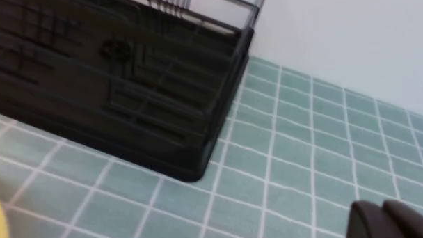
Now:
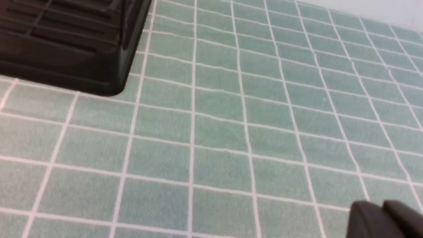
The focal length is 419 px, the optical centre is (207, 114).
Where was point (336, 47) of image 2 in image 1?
[412, 154]
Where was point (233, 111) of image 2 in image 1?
[302, 213]
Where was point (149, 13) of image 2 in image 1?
[234, 102]
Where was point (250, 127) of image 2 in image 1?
[317, 232]
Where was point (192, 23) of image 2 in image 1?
[272, 114]
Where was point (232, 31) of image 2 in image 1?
[309, 126]
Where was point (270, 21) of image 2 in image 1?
[347, 118]
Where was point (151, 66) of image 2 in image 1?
[230, 155]
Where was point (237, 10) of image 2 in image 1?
[316, 105]
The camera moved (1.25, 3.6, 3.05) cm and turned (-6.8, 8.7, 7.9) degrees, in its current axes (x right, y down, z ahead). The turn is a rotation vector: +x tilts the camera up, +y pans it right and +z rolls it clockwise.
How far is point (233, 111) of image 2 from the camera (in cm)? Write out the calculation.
In image 1: (302, 213)
Lens distortion: small
With the camera's turn undone = (302, 213) rotated by (6.8, -8.7, -7.9) degrees = (245, 151)
Shift in y = 151 - 111 = 40 px
Pixels from centre = 151 - 114 = 37 px
Depth = (focal length · move down - pixels from centre · move ahead) / shift = (419 · 3.6 - 37 · 3.05) / 40 = (1508.4 - 112.85) / 40 = 1395.55 / 40 = 34.9 cm
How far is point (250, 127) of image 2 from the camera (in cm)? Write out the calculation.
In image 1: (317, 232)
Lens distortion: small
With the camera's turn undone = (317, 232) rotated by (6.8, -8.7, -7.9) degrees = (260, 166)
Shift in y = 166 - 127 = 39 px
Pixels from centre = 166 - 114 = 52 px
Depth = (focal length · move down - pixels from centre · move ahead) / shift = (419 · 3.6 - 52 · 3.05) / 39 = (1508.4 - 158.6) / 39 = 1349.8 / 39 = 34.6 cm
